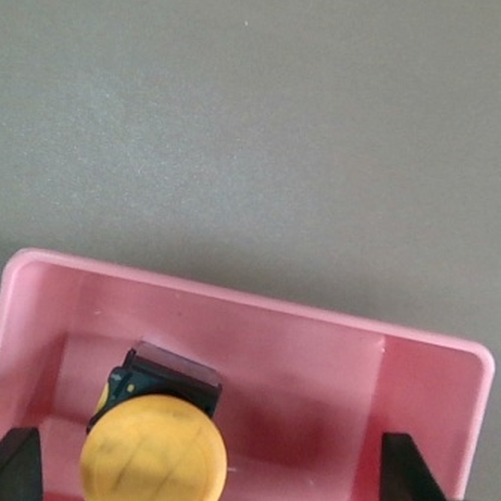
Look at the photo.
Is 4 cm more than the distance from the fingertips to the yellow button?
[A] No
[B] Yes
B
